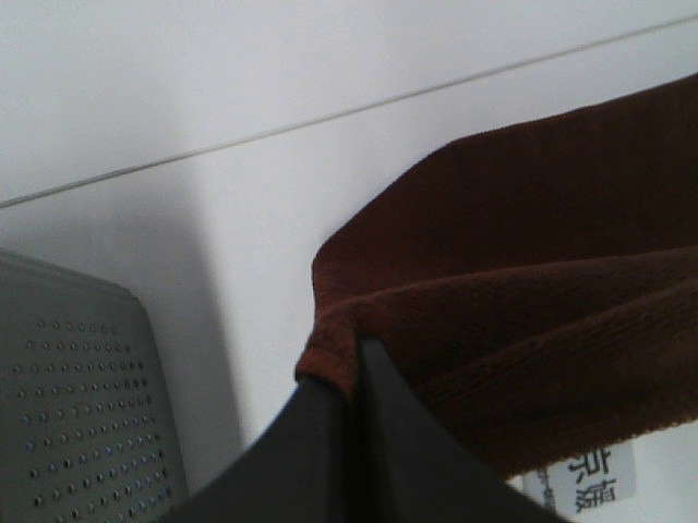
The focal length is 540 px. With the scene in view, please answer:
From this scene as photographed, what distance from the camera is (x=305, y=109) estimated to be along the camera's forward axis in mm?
381

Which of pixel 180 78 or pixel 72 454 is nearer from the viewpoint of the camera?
pixel 72 454

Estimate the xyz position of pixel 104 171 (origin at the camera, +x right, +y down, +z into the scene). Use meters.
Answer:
(-0.174, -0.047, 0.389)

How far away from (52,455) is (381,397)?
7.26 inches

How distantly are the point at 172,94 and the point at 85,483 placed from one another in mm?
266

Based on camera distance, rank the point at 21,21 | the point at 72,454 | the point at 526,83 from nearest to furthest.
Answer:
the point at 72,454, the point at 526,83, the point at 21,21

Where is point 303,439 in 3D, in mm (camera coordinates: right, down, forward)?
(-6, 29, 78)

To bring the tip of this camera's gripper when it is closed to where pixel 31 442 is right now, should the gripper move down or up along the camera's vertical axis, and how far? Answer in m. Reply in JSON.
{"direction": "down", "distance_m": 0.046}

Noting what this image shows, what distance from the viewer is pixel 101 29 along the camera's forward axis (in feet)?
1.357

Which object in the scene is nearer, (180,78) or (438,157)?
(438,157)

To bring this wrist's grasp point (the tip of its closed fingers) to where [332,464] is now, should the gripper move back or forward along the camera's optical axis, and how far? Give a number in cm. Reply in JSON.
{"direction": "back", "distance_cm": 4.9}

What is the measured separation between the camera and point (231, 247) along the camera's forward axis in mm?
366

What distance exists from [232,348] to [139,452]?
8.7 centimetres

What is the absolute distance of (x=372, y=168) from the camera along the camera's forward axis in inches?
14.39

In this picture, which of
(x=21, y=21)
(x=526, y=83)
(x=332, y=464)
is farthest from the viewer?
(x=21, y=21)

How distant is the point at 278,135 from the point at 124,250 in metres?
0.133

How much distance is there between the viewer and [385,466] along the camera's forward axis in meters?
0.071

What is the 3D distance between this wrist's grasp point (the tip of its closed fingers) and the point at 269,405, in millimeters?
239

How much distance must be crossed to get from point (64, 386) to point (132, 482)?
6.6cm

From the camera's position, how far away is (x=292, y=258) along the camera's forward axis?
1.179 feet

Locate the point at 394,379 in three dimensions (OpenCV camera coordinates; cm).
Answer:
(0.9, 2.6, 9.7)

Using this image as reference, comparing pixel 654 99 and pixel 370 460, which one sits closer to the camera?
pixel 370 460

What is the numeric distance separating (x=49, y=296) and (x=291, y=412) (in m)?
0.207

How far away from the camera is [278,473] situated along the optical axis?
0.069m

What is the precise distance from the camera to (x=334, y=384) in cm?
9.5

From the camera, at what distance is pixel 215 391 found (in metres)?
0.348

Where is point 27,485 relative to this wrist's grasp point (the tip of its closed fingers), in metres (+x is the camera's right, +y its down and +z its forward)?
(-0.116, 0.058, 0.076)
